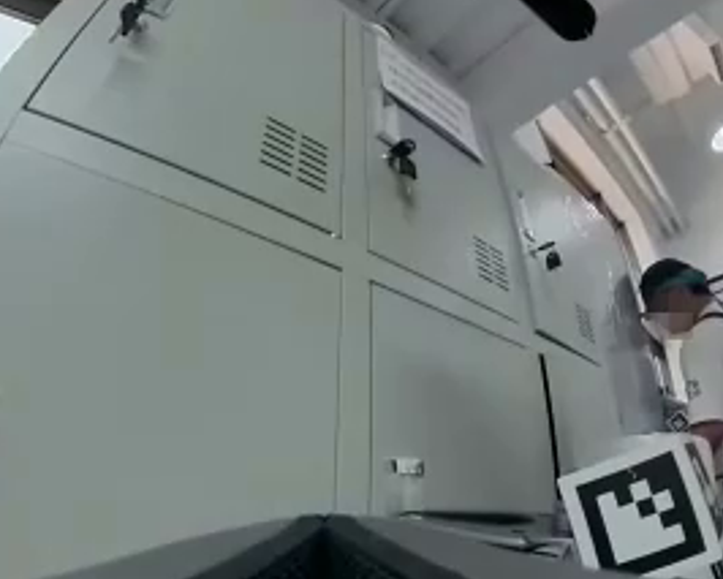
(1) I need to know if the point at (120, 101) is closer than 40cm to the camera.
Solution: Yes.
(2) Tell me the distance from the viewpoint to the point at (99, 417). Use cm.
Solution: 18cm.
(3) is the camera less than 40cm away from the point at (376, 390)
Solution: Yes.
